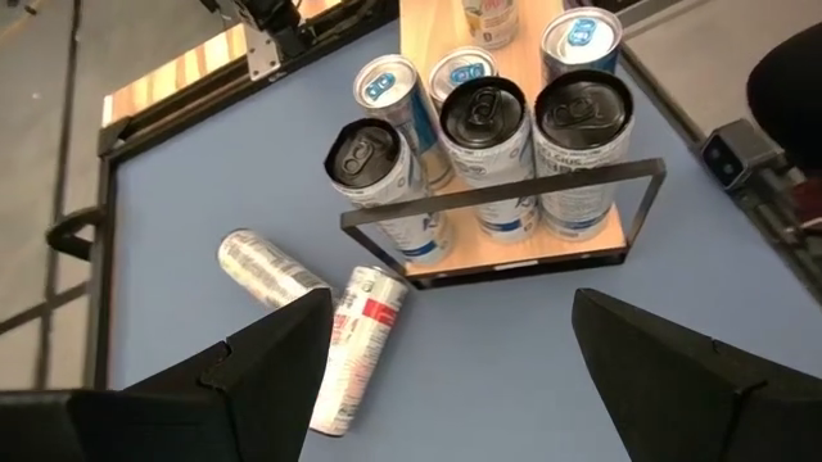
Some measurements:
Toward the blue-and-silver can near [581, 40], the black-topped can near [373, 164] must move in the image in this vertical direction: up.
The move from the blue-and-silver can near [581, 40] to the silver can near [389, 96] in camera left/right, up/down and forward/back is 13.3 cm left, 2.8 cm down and 3.5 cm forward.
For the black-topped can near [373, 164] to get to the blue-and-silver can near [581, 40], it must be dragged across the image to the right.
